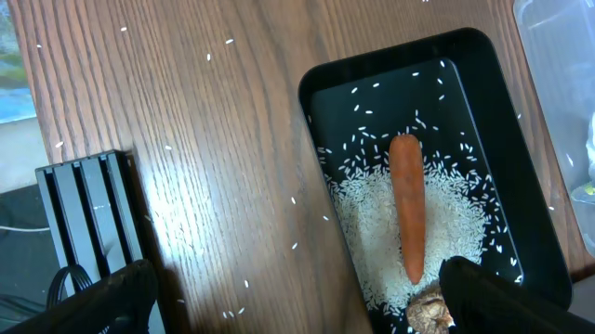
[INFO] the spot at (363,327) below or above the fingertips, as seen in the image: below
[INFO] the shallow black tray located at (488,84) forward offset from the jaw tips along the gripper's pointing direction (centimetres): 21.2
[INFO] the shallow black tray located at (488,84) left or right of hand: right
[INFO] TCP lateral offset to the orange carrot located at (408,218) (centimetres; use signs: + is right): 9.7
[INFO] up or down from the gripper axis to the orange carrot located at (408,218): down
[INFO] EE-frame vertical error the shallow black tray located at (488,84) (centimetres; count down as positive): -1.9
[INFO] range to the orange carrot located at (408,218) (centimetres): 26.7
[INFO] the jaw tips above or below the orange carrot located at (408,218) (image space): below
